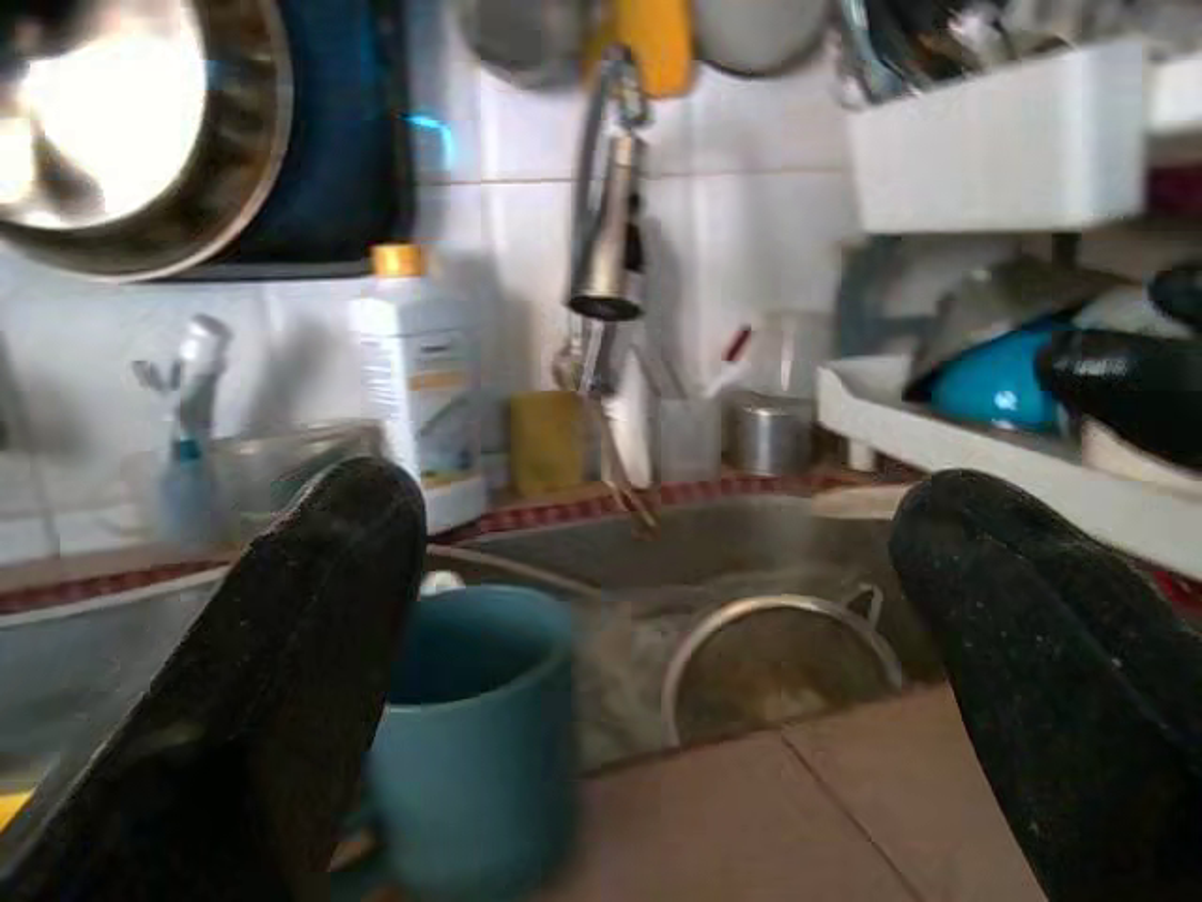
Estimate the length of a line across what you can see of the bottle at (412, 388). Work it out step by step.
Actual span ≈ 8.3 cm
Endpoints: (366, 392), (474, 384)
Apparent span = √((474 − 366)² + (392 − 384)²) = 108 px
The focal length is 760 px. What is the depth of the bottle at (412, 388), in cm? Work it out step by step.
Depth = focal length × actual span ÷ apparent span = 760 × 8.3 ÷ 108 = 58.4 cm
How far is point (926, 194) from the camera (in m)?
0.549
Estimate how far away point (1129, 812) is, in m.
0.061
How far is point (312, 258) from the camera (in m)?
0.583
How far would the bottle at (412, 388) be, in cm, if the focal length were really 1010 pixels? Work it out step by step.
Depth = focal length × actual span ÷ apparent span = 1010 × 8.3 ÷ 108 = 77.6 cm
